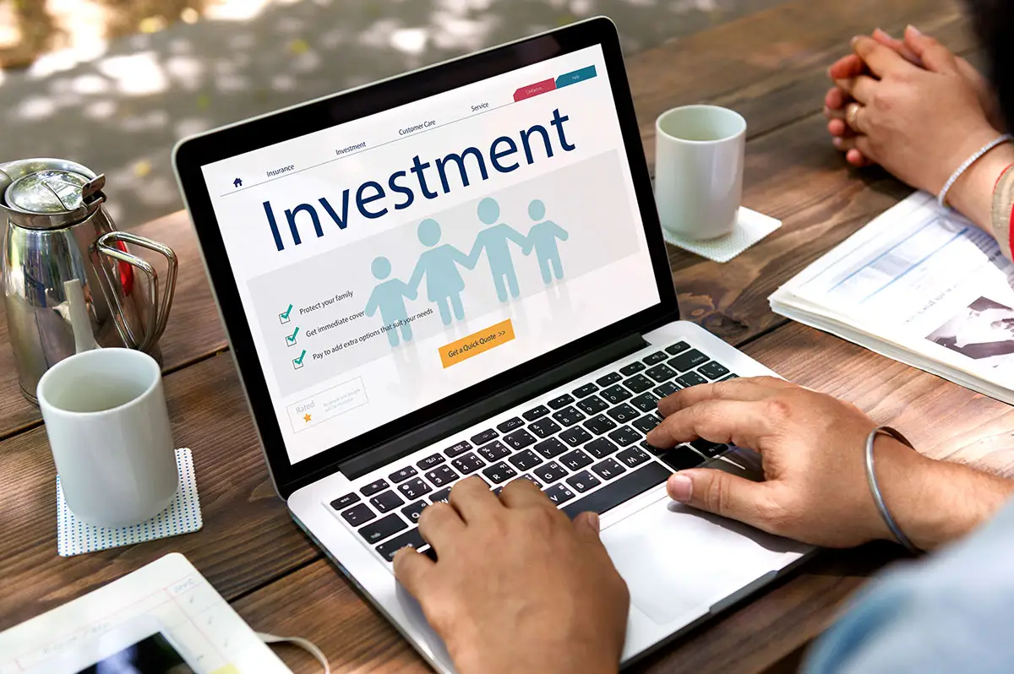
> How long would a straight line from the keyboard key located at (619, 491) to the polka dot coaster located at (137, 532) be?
approx. 27.3 cm
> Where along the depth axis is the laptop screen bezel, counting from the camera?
approx. 89.3 cm
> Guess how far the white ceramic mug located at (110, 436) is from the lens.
approx. 82.2 cm
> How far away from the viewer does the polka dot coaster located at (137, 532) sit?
approx. 86.4 cm
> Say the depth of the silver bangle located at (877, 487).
approx. 82.6 cm
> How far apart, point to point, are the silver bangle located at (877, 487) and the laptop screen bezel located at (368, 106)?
approx. 36.0 cm
